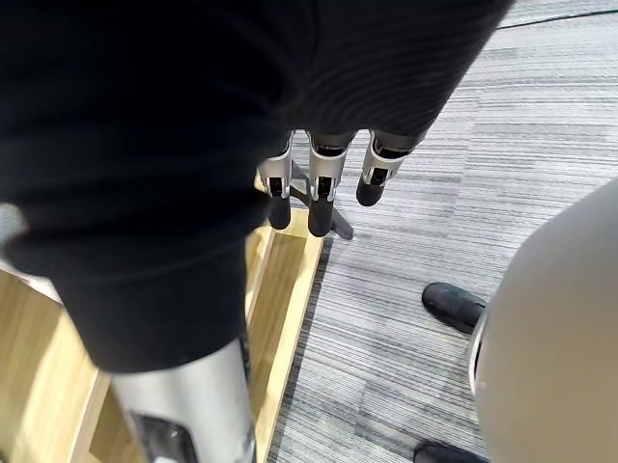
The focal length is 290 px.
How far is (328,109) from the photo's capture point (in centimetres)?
7.3

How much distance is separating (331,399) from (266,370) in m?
0.150

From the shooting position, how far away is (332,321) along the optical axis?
60.7 centimetres

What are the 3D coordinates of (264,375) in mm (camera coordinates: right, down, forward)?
(-66, 239, 529)

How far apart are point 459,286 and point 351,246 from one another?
0.214 m

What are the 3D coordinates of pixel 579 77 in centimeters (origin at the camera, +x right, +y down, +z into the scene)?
(50.4, -30.1, 51.1)

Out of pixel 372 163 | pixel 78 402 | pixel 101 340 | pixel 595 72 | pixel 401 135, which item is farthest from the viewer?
pixel 595 72

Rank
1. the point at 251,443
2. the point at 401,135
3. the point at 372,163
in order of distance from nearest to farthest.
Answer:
the point at 251,443 < the point at 401,135 < the point at 372,163

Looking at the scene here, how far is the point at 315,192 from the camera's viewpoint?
15.5 centimetres

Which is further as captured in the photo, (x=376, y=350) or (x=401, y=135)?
(x=376, y=350)

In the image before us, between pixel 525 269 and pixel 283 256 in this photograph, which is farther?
pixel 283 256

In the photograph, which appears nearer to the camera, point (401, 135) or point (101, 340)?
point (101, 340)

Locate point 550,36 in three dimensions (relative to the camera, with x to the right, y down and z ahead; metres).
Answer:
(0.482, -0.402, 0.545)

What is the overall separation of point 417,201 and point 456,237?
4.02 inches

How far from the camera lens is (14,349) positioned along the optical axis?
0.931ft

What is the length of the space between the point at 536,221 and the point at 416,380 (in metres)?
0.345

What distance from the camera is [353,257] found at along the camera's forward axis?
617 millimetres

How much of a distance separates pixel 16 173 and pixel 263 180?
0.102 m

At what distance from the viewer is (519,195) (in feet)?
1.682

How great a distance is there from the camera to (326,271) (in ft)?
2.091

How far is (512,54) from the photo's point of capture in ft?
1.864

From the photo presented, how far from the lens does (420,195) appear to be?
22.97 inches

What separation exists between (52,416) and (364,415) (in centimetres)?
47.9
